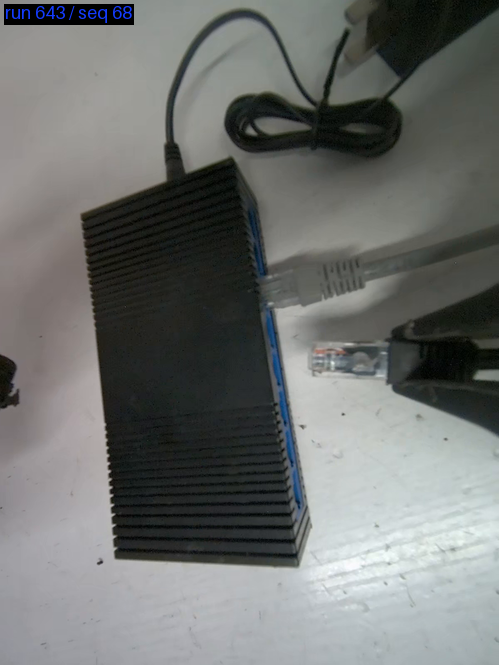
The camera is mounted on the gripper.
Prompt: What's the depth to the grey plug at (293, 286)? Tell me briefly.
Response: 4.1 inches or so.

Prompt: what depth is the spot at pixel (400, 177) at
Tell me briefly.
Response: Roughly 4.6 inches.

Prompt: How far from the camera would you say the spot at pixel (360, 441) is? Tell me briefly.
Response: 4.1 inches.

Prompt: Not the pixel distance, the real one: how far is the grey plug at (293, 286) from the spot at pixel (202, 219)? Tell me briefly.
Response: About 1.6 inches apart.

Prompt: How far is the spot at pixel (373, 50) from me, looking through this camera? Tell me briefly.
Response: It's roughly 4.9 inches from the lens.

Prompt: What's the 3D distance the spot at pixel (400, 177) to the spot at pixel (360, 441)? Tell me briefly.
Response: 4.1 inches

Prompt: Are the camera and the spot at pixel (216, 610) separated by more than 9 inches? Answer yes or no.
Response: No

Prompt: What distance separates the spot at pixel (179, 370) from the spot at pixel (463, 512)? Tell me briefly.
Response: Roughly 4.2 inches in a straight line.

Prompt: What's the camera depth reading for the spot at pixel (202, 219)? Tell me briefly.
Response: I'd say 4.3 inches.

